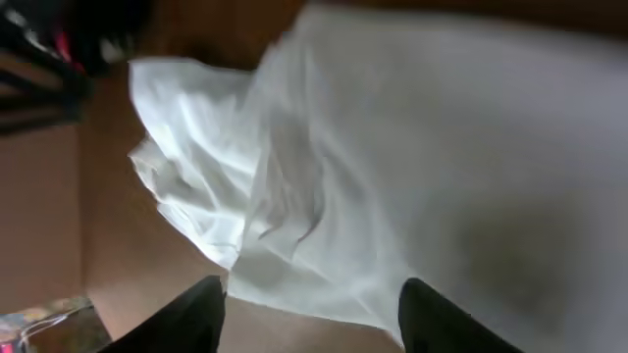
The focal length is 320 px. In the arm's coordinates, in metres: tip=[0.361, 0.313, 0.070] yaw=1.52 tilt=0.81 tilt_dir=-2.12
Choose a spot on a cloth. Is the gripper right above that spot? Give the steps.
Cloth: pixel (392, 167)
Going straight down, the gripper lands at: (423, 240)
Error right in the image ≈ -0.017 m
Error up in the image ≈ 0.034 m
Image right, in the arm's axes = (cos(yaw), sin(yaw)) = (cos(1.52), sin(1.52)) = (0.051, 0.999)
Image up, in the arm's axes = (-sin(yaw), cos(yaw)) = (-0.999, 0.051)
Move = error right * image right + error up * image up = -0.017 * (0.051, 0.999) + 0.034 * (-0.999, 0.051) = (-0.035, -0.015) m
Goal = tip + move = (0.361, 0.313) + (-0.035, -0.015) = (0.326, 0.298) m
Distance to move = sqrt((-0.035)^2 + (-0.015)^2) = 0.038 m
Lined up (within 0.02 m)? 0.038 >= 0.02, so no
